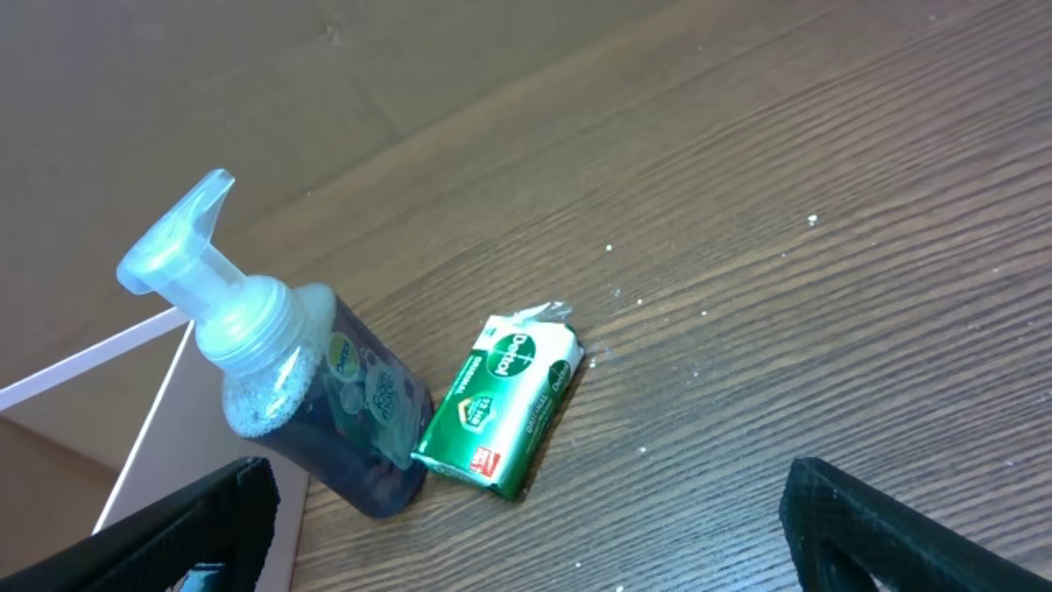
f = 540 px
Planning a pinch grasp on the green soap bar at pixel (500, 403): how wide is it? -> 5.5 centimetres
For the pump soap bottle at pixel (313, 387) and the green soap bar at pixel (500, 403), whose distance to the camera is larger? -> The green soap bar
